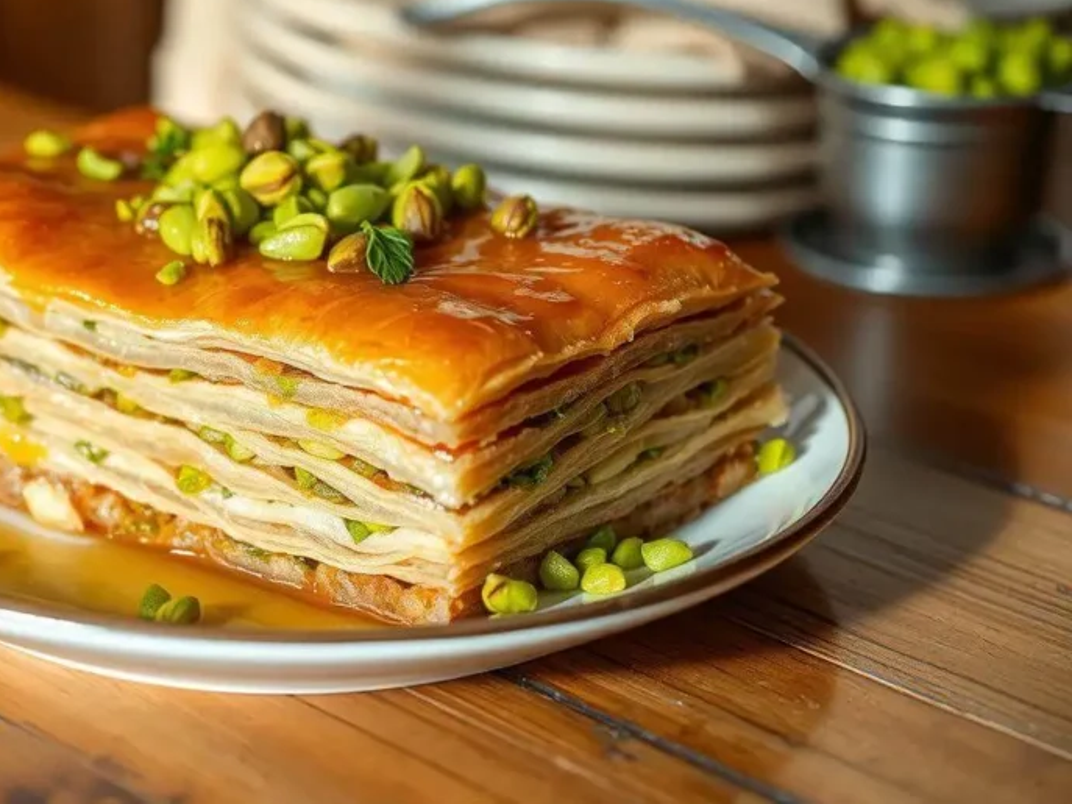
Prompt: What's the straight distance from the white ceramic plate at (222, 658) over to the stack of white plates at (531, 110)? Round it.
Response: ~29 centimetres

